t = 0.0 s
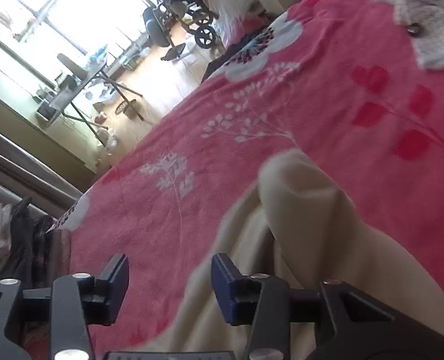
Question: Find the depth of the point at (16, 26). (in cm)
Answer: 209.0 cm

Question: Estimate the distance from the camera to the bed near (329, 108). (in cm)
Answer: 43.9 cm

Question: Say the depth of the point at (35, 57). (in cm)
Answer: 215.5 cm

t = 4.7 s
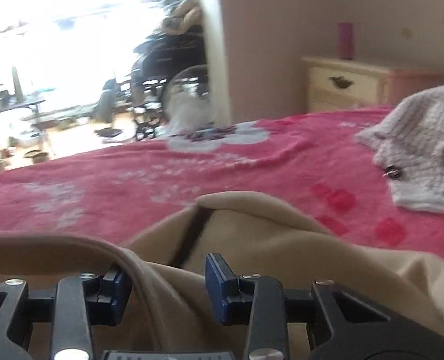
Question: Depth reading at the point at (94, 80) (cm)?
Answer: 262.6 cm

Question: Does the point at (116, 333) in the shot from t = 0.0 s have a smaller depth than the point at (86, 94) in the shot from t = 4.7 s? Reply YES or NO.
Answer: YES

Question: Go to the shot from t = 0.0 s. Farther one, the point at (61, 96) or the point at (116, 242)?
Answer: The point at (61, 96)

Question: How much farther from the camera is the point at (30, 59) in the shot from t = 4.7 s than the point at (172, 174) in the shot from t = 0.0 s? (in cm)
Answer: 175.9 cm

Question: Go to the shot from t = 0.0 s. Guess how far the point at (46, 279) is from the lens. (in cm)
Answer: 54.6 cm

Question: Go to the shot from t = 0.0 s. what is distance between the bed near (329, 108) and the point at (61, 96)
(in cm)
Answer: 180.7 cm

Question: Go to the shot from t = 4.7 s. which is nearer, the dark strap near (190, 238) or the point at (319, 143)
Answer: The dark strap near (190, 238)

